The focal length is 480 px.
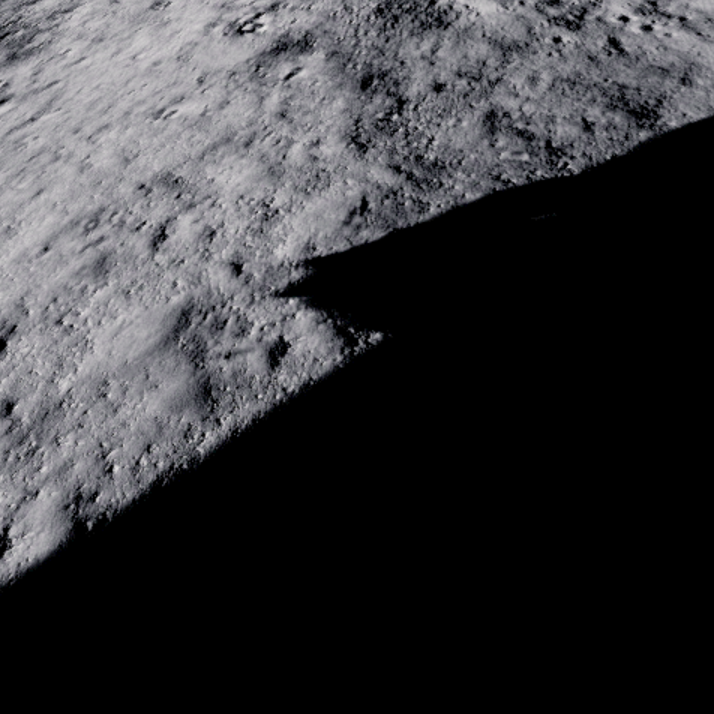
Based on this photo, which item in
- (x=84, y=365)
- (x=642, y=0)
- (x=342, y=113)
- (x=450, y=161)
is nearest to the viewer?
(x=84, y=365)

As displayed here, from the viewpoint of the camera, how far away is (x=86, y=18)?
18385 mm

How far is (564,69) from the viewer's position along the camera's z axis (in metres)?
11.9

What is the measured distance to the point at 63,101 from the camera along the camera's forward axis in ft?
44.6

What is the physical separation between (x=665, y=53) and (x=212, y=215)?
1173cm

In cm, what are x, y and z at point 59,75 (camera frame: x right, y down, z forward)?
(-1015, -958, 1486)

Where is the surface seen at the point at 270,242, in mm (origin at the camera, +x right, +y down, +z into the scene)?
(-1643, -2193, 8836)

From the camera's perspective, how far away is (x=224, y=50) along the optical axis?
14990mm

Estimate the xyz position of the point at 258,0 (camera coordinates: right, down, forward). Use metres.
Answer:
(-3.94, -14.35, 17.76)

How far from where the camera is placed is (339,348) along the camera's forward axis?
691cm

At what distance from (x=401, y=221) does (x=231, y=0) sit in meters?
16.4

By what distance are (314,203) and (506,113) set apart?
522 cm

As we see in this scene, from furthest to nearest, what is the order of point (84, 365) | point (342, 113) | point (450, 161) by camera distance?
point (342, 113)
point (450, 161)
point (84, 365)

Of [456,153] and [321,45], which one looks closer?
[456,153]

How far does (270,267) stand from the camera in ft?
27.6

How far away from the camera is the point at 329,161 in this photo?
10408mm

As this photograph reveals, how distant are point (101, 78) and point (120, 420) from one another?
1367cm

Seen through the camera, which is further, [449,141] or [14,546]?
[449,141]

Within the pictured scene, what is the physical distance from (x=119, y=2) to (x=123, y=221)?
1717cm

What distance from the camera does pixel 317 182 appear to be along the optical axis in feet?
32.6

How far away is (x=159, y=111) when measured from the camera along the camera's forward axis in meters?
12.6

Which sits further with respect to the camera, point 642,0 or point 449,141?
point 642,0

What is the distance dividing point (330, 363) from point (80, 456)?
3532mm
